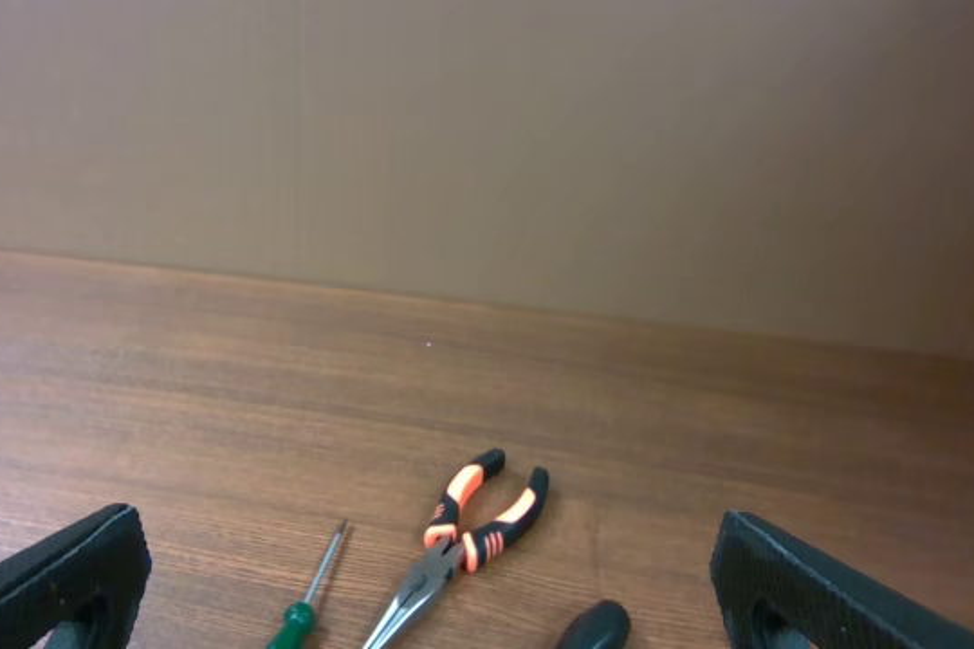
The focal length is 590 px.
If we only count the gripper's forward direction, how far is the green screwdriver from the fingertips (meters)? about 0.121m
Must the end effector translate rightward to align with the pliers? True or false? true
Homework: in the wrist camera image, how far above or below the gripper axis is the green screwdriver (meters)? down: 0.168m
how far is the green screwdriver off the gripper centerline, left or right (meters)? left: 0.062m
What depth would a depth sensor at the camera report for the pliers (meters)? about 0.315m
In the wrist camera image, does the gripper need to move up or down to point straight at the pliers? down
